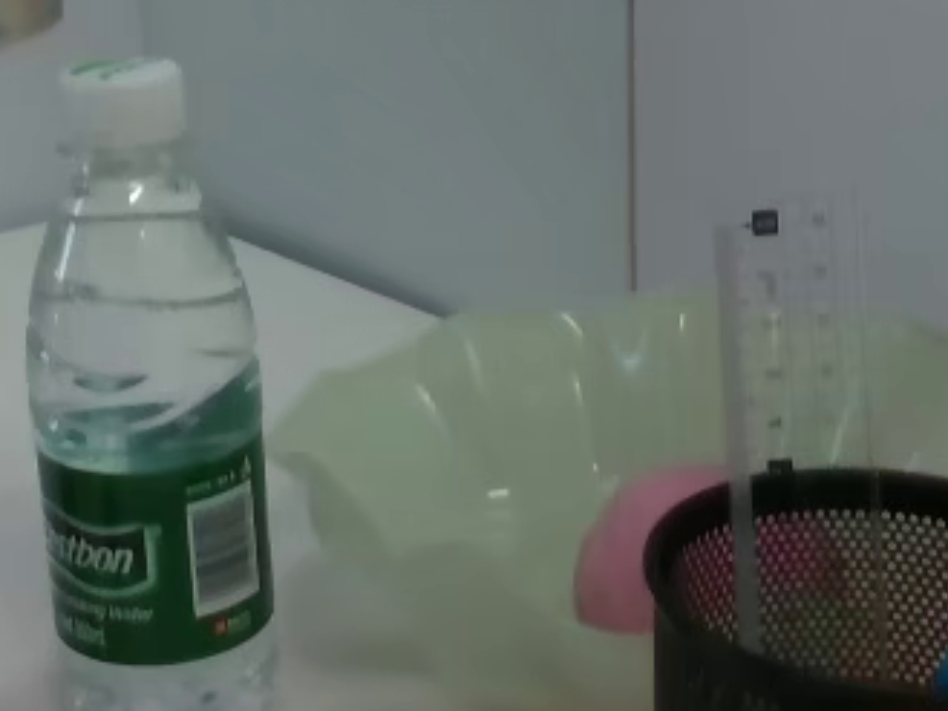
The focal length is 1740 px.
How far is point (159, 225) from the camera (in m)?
0.42
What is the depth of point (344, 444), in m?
0.53
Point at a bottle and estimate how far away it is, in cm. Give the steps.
Position in the image: (142, 312)
Edges: (35, 420), (261, 395)
Size in the image = sqrt((261 - 35)^2 + (420 - 395)^2) = 227 px
True size: about 5.7 cm
Distance from the camera = focal length * true size / size in the image = 1740 * 5.7 / 227 = 43.7 cm
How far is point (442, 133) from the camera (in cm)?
73.8
